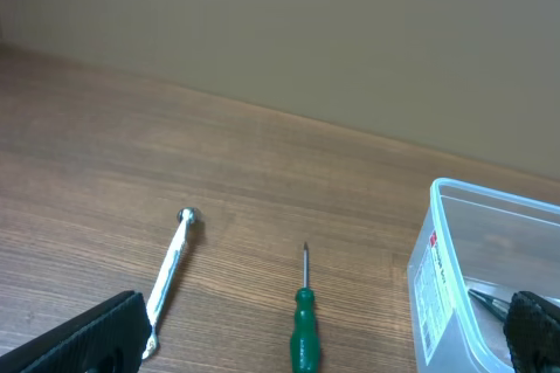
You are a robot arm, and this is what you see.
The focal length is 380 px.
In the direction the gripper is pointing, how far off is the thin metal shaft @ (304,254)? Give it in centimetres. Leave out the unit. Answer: 21.3
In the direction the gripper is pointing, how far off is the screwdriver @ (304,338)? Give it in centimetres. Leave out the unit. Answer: 11.5
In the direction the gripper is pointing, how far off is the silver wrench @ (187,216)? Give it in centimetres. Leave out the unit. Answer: 21.2
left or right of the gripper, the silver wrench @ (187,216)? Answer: left
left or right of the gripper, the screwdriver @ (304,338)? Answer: left
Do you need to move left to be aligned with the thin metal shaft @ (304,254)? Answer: yes
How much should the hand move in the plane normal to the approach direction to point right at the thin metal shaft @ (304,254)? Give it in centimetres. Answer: left by 2.5 and down by 14.8
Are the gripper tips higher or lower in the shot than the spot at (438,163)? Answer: lower
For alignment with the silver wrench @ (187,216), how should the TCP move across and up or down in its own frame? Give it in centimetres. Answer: left by 12.6 and down by 10.8
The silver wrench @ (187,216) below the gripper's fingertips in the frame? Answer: no
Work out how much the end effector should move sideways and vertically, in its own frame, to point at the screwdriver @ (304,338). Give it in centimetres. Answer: left by 1.8 and down by 14.5
